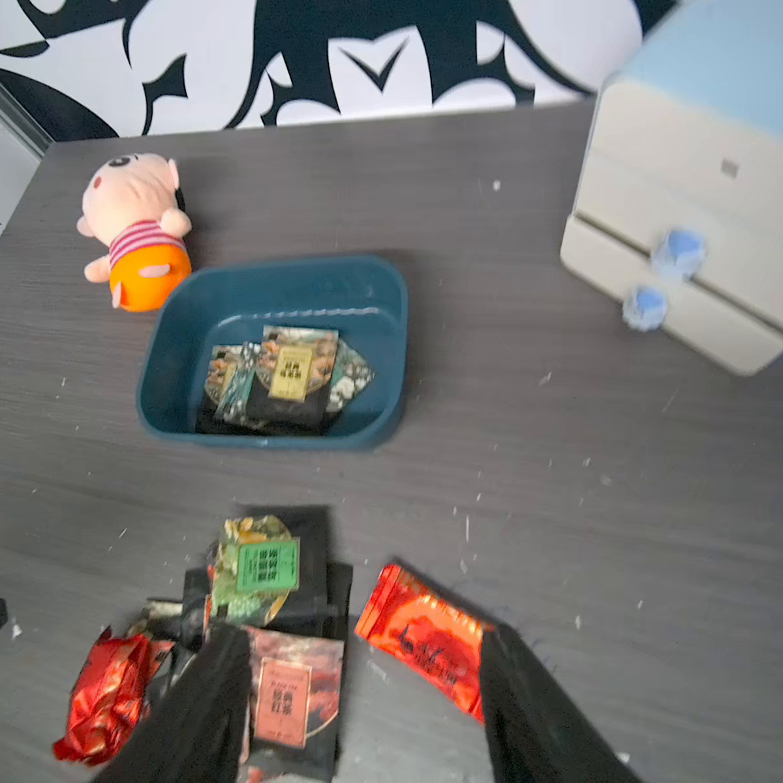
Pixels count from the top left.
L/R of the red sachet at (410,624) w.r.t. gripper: Right
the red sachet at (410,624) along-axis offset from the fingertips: 15.5 centimeters
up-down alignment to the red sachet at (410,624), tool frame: Down: 19.6 centimeters
